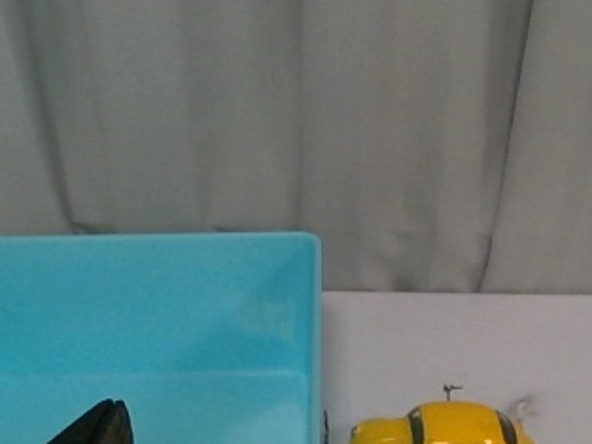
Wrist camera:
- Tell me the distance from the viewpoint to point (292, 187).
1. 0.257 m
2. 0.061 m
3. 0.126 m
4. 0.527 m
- 4
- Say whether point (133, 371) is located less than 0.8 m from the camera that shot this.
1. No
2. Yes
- 2
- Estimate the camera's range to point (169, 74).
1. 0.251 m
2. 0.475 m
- 2
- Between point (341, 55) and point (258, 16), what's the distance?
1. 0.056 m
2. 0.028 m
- 1
